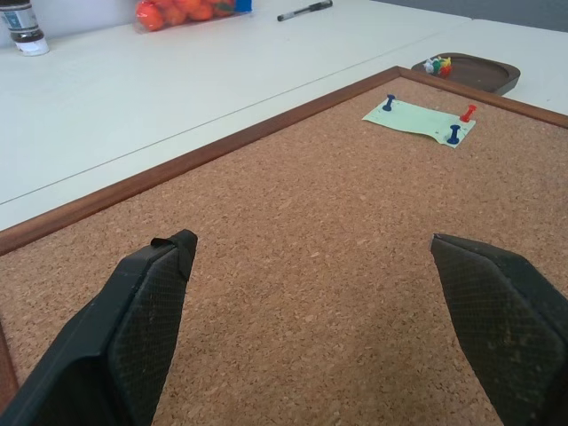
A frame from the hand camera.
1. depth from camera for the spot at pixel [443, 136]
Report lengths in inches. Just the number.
10.3
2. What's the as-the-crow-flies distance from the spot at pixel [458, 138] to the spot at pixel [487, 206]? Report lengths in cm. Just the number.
7.9
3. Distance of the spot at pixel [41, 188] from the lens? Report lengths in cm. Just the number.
23.8
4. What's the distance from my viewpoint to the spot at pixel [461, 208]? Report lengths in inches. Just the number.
7.9
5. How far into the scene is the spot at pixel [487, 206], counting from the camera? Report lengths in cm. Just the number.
20.1
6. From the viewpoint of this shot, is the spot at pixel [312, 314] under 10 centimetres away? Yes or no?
no
